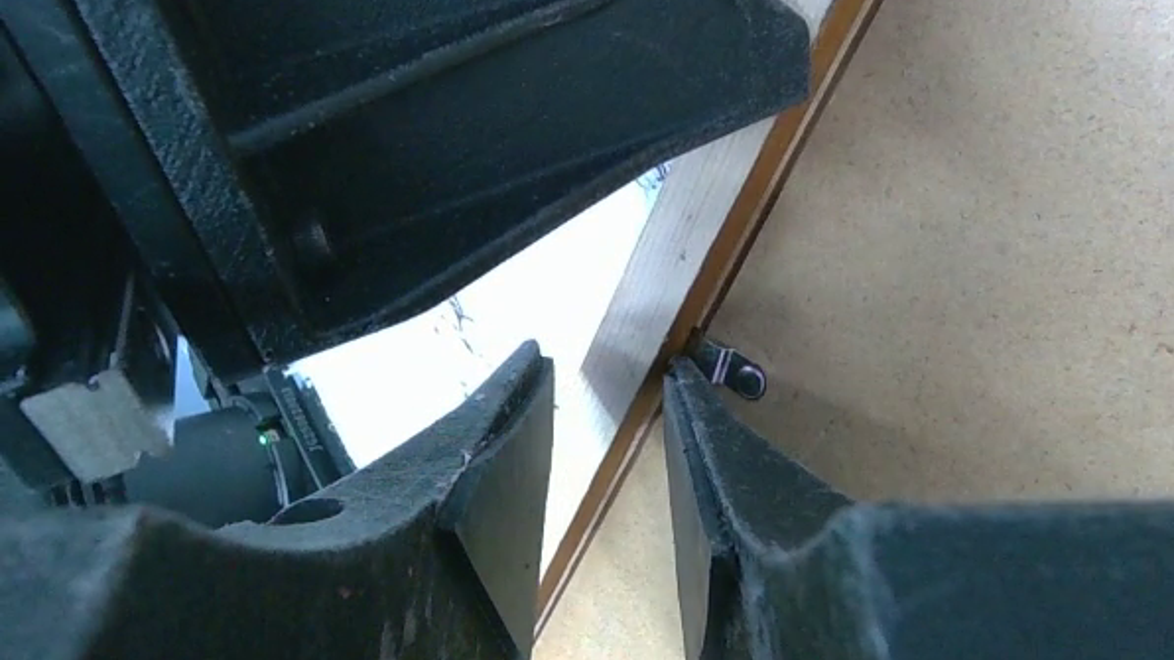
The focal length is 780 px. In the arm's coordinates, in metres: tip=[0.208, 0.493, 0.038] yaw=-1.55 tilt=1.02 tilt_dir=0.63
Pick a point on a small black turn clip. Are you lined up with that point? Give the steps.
Small black turn clip: pixel (733, 373)
Spot straight below the gripper: (626, 371)
Error right in the picture ≈ 0.022 m
Error up in the picture ≈ 0.002 m
Picture right, in the arm's axes = (cos(yaw), sin(yaw)) = (cos(-1.55), sin(-1.55)) = (0.021, -1.000)
Picture up, in the arm's axes = (-sin(yaw), cos(yaw)) = (1.000, 0.021)
Move = error right × picture right + error up × picture up = 0.022 × (0.021, -1.000) + 0.002 × (1.000, 0.021) = (0.002, -0.022) m
Goal = tip + move = (0.208, 0.493) + (0.002, -0.022) = (0.210, 0.471) m
Length of the move = √(0.002² + (-0.022)²) = 0.022 m
Lined up (within 0.02 m)? 0.022 ≥ 0.02, so no
